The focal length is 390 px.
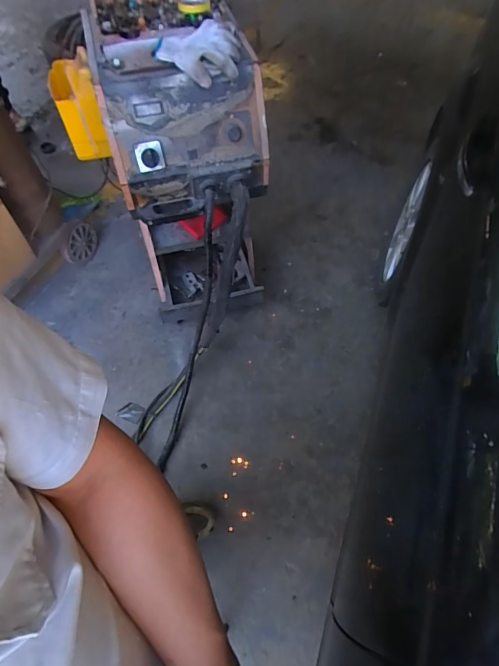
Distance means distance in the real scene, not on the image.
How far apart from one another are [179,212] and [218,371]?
0.62m

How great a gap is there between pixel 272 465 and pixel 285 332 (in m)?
0.50

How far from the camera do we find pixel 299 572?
113.8cm

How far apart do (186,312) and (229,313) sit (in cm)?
19.8

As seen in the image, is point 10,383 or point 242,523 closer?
point 10,383

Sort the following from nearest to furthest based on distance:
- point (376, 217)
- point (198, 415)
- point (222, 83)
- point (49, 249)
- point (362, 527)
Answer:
1. point (222, 83)
2. point (362, 527)
3. point (198, 415)
4. point (49, 249)
5. point (376, 217)

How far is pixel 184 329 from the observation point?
1.53m

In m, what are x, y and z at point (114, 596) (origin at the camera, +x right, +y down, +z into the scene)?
(-0.107, 0.209, 0.311)

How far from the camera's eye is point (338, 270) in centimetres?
165.5

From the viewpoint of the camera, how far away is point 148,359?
1.47 meters

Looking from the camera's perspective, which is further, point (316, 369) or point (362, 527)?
point (316, 369)

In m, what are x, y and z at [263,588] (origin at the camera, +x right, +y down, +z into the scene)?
(0.042, 0.734, 1.127)

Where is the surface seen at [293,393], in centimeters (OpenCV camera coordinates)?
(15.7, 21.6, 139.7)

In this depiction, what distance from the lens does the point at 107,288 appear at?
160.9 centimetres

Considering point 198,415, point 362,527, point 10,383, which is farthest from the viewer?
point 198,415

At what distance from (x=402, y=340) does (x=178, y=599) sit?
4.129 feet

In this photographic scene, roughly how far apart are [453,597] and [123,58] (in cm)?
152.8

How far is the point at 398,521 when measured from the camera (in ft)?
3.79

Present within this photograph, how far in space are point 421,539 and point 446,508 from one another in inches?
5.53

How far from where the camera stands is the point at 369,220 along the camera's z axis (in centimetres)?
177.4

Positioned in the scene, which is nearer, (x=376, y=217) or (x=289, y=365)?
(x=289, y=365)

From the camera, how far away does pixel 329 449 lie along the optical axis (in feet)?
4.30

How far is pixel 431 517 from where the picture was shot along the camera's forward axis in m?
1.15
